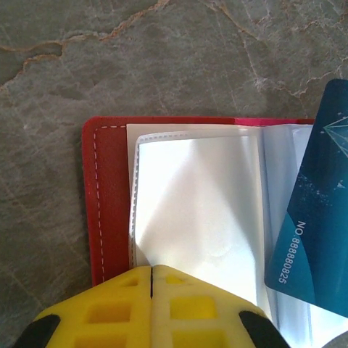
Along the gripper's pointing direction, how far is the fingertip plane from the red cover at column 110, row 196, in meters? 0.008 m
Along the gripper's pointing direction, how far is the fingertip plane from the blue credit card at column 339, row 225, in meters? 0.010 m
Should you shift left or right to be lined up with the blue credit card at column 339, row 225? Right
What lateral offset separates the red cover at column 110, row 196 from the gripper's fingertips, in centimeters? Left: 1.5 cm
